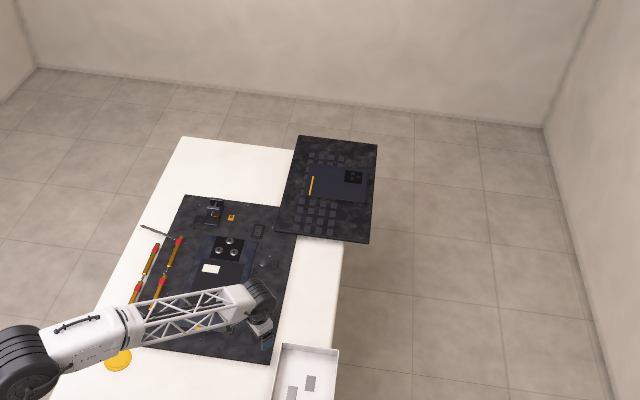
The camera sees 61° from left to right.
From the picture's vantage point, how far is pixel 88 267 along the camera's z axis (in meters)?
3.205

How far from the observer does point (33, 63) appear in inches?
181.33

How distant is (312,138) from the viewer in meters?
2.960

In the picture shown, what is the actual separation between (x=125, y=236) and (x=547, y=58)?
10.602 ft

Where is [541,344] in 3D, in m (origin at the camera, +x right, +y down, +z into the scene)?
(1.229, 0.802, 3.008)

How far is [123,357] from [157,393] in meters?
0.200

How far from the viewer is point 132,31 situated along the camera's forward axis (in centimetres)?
430.8

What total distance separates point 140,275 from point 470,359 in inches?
69.85

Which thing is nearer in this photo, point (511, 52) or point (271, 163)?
point (271, 163)

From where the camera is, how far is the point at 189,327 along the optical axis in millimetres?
2098

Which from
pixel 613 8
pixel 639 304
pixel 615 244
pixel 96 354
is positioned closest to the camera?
pixel 96 354

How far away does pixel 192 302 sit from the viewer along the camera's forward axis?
2.179 m

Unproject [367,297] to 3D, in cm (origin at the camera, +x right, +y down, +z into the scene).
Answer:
(27.7, 56.9, 316.5)

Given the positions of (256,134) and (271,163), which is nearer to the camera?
(271,163)

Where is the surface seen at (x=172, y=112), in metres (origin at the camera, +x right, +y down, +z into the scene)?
(-1.175, -0.697, 4.319)

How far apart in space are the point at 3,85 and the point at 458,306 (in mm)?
3791

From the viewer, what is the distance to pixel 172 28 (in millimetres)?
4243

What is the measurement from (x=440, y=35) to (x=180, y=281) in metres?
2.755

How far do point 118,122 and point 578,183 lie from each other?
3364 millimetres

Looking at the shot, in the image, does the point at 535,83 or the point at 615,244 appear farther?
the point at 535,83

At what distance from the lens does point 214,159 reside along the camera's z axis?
2833mm

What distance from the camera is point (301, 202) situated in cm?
259.7

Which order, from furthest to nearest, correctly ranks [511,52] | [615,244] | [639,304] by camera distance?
[511,52] > [615,244] > [639,304]
